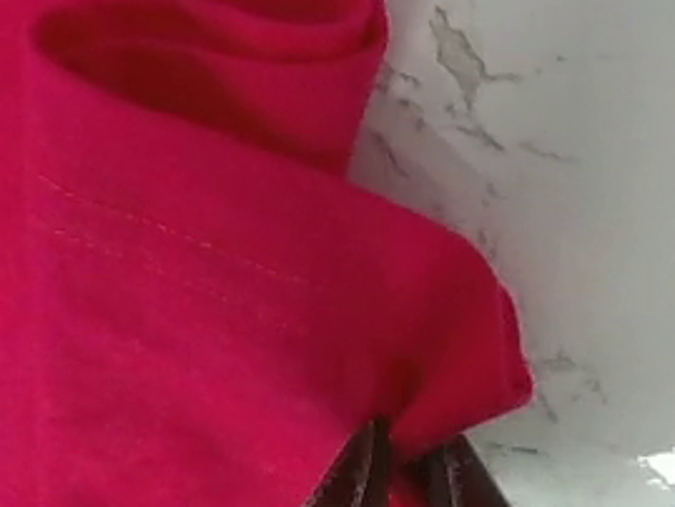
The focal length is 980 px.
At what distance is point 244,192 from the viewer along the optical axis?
13.9cm

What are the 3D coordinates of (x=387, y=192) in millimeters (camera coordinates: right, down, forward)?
(7, -8, 137)

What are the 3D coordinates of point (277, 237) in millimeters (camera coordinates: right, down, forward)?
(-8, -2, 140)

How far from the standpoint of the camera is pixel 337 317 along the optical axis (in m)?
0.142

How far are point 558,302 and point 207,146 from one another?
0.174 feet

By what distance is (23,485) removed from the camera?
7.05 inches

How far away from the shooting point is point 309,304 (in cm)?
14.3

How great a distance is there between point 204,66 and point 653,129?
59 millimetres

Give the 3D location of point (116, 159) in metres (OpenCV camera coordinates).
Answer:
(-0.031, -0.013, 0.142)

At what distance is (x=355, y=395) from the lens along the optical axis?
147mm

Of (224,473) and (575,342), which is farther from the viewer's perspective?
(224,473)

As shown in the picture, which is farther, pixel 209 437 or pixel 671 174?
pixel 209 437

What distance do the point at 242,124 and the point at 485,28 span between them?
0.035m

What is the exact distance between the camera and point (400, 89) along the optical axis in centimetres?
13.2

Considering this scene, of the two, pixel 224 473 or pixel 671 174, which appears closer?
pixel 671 174

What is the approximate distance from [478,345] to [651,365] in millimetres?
24

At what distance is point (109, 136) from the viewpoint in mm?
140

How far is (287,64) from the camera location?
0.129m

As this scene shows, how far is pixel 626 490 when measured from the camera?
14.2cm
